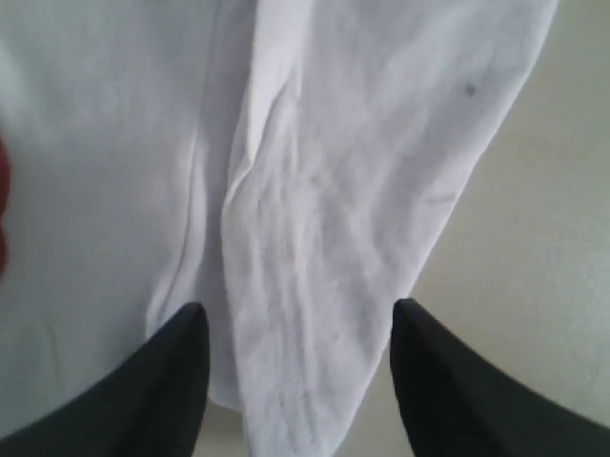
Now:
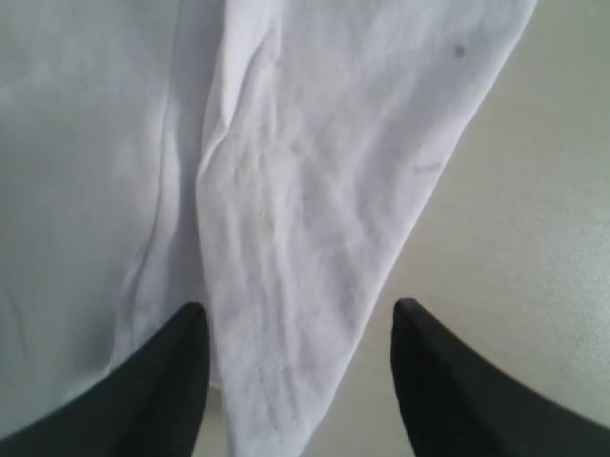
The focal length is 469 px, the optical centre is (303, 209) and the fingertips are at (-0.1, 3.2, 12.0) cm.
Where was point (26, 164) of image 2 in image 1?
[65, 196]
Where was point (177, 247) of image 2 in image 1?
[204, 273]
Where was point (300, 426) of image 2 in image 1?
[319, 450]
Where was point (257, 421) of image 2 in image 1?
[277, 444]
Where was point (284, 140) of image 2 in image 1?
[304, 173]
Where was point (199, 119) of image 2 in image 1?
[226, 155]
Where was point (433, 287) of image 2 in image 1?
[452, 313]
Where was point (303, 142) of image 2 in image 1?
[322, 175]
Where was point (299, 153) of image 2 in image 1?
[319, 185]
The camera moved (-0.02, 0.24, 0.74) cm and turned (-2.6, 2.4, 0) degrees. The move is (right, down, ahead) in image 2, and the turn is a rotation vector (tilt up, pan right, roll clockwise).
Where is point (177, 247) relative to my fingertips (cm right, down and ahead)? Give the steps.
Match in image 1: (204, 273)
Lens distortion: small
Without the rotation = (204, 273) rotated by (2.6, -2.4, 0) degrees = (184, 252)
Parallax in x = 184 - 177 = 7 px, too small to triangulate
Depth by eye: about 13.2 cm
Right of the camera = (x - centre x) * depth / focal length = (177 - 303) * 13.2 / 469 = -3.5 cm
Down from the camera = (y - centre y) * depth / focal length = (247 - 209) * 13.2 / 469 = 1.1 cm
From the fingertips = (right, down, depth) - fingertips = (-3.5, 1.1, 13.2) - (-0.1, 3.2, 12.0) = (-3.4, -2.1, 1.2) cm
Would closing now pinch that exact spot? no
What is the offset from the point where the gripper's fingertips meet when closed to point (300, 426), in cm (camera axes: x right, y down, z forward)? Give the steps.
Match in image 1: (319, 450)
Lens distortion: small
Without the rotation = (319, 450) rotated by (2.6, -2.4, 0) degrees = (299, 424)
Parallax in y = 424 - 426 = -2 px, too small to triangulate
Depth by eye: about 15.3 cm
Right of the camera = (x - centre x) * depth / focal length = (300 - 303) * 15.3 / 469 = -0.1 cm
Down from the camera = (y - centre y) * depth / focal length = (426 - 209) * 15.3 / 469 = 7.1 cm
From the fingertips = (right, down, depth) - fingertips = (-0.1, 7.1, 15.3) - (-0.1, 3.2, 12.0) = (0.0, 3.9, 3.3) cm
Would closing now pinch that exact spot? no
